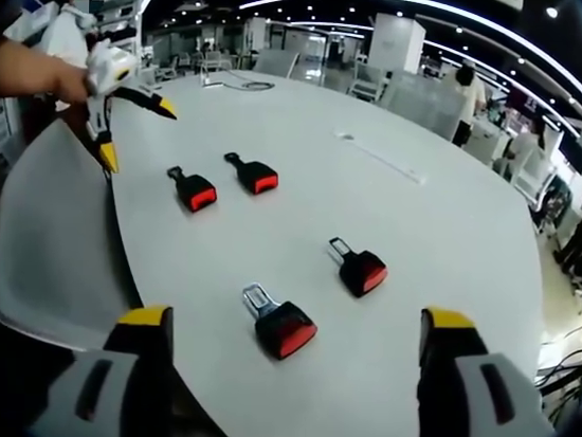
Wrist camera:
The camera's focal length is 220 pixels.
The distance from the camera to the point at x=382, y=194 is 0.41 m.
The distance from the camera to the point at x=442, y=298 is 0.25 m.
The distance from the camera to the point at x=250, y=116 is 0.66 m.
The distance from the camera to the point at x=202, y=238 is 0.29 m.
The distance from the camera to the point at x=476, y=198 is 0.47 m.
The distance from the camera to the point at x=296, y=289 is 0.25 m.
